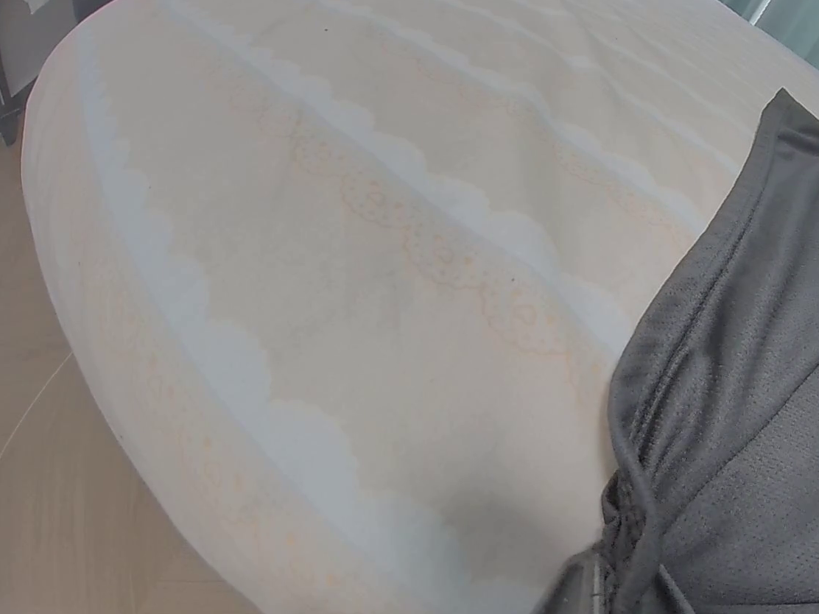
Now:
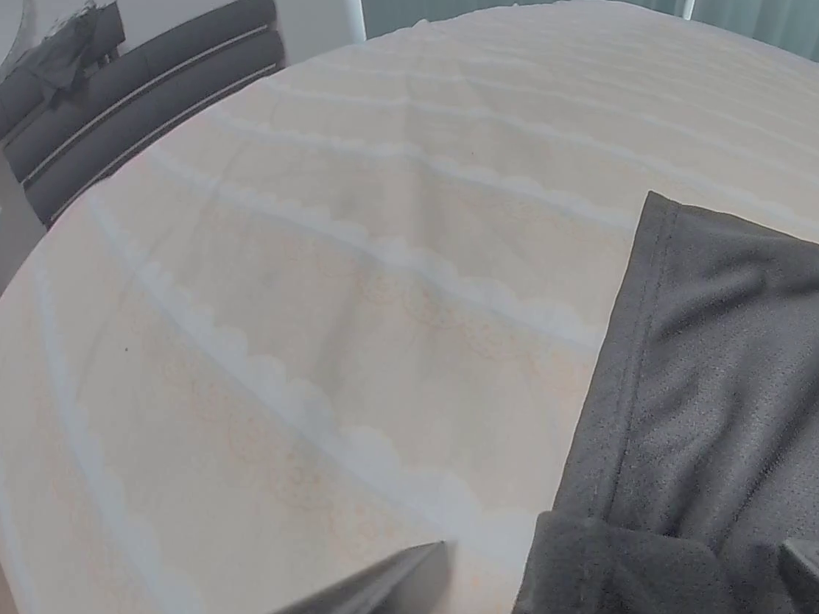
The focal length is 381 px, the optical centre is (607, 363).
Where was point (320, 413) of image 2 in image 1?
[540, 106]
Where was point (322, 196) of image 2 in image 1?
[505, 15]
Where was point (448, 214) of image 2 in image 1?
[610, 60]
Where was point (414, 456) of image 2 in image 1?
[611, 147]
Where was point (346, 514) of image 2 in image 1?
[565, 153]
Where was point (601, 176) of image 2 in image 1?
[705, 87]
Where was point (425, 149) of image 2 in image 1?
[580, 22]
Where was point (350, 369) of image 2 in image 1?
[560, 97]
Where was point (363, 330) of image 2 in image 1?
[565, 85]
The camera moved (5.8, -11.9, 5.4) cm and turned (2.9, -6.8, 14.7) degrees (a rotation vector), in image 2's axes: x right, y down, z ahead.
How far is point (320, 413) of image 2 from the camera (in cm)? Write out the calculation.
Match in image 1: (540, 106)
Lens distortion: too large to triangulate
Depth by eye ≈ 11.1 cm
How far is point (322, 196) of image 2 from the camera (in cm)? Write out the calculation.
Match in image 1: (505, 15)
Lens distortion: too large to triangulate
Depth by eye ≈ 17.6 cm
